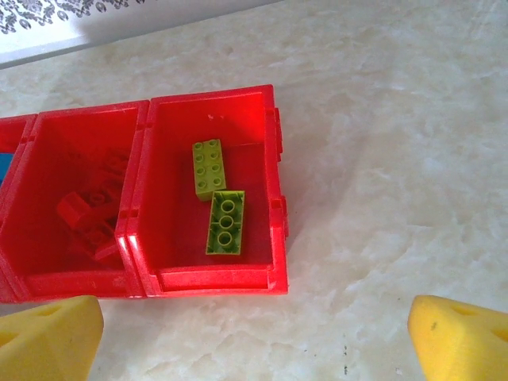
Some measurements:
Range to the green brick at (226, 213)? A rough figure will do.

12 inches.

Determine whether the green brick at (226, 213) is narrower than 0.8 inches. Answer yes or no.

No.

